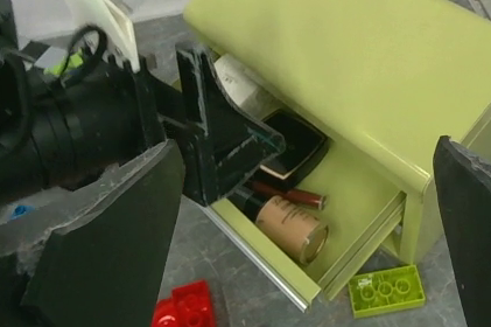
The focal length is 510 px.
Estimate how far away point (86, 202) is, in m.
0.095
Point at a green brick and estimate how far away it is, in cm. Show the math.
Position in the image: (385, 291)
Opposite edges: (351, 298), (421, 284)
Size in the image = sqrt((421 - 351)^2 + (298 - 284)^2) = 71 px
Physical size: about 6.5 cm
Depth = focal length * physical size / size in the image = 510 * 6.5 / 71 = 46.7 cm
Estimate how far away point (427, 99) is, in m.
0.368
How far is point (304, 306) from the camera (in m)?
0.344
